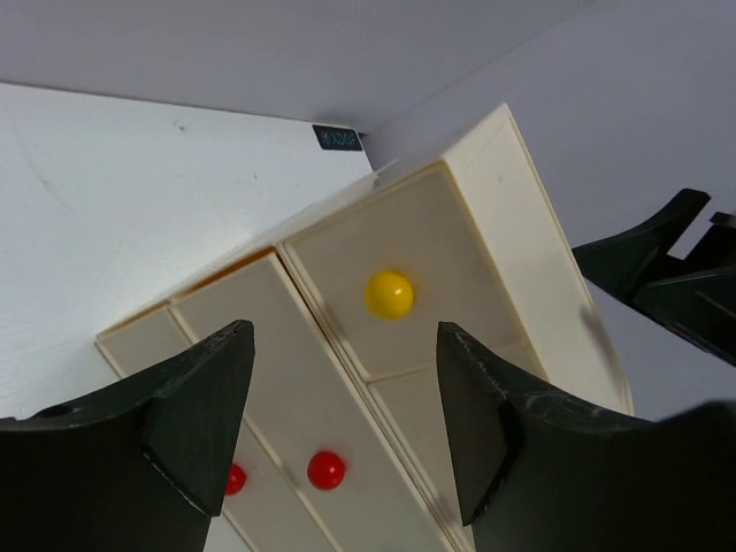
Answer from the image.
1. More than 400 millimetres between the camera and the spot at x=549, y=309?
no
2. More than 1300 millimetres between the camera and the spot at x=662, y=129?
no
3. More than 56 millimetres between the camera and the spot at x=238, y=396?
yes
4. More than 200 millimetres between the camera and the spot at x=150, y=240?
yes
5. More than 200 millimetres between the camera and the spot at x=319, y=29?
yes
